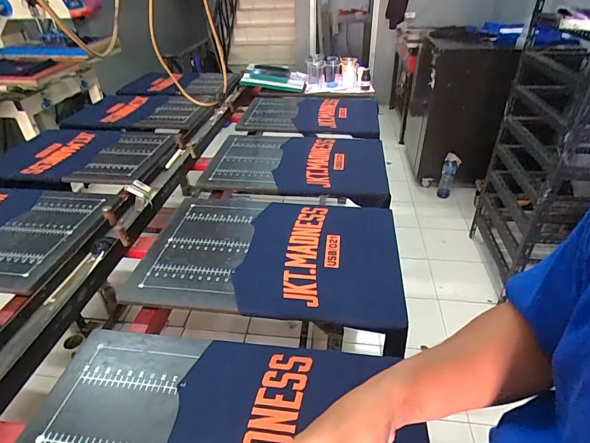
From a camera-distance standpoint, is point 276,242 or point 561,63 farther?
point 561,63

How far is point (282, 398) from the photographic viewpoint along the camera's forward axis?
0.59 meters

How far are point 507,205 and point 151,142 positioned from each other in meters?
2.11

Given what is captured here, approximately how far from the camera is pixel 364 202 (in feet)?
3.87

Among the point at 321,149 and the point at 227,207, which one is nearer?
the point at 227,207

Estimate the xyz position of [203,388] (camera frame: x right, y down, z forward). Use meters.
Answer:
(-0.152, 0.276, 0.609)

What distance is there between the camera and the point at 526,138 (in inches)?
81.18

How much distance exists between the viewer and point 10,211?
3.592 feet

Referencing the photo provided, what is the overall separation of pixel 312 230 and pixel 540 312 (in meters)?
0.67

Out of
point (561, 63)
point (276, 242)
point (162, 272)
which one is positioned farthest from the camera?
point (561, 63)

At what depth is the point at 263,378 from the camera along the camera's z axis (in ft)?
2.04

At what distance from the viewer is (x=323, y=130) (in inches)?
63.07

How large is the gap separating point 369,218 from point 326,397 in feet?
1.78

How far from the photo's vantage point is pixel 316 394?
59.1 centimetres

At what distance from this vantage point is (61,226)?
101.7cm

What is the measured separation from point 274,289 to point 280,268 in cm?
7.0

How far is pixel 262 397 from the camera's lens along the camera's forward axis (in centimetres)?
59.2

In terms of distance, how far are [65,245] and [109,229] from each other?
0.12 metres

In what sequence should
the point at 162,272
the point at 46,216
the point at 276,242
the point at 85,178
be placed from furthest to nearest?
1. the point at 85,178
2. the point at 46,216
3. the point at 276,242
4. the point at 162,272

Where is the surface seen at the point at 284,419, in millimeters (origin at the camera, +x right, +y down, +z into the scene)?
(-15, 302, 563)

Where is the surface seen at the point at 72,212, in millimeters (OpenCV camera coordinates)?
(-643, -25, 1061)

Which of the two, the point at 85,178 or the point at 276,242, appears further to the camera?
the point at 85,178

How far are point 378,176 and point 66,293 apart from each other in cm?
101.1
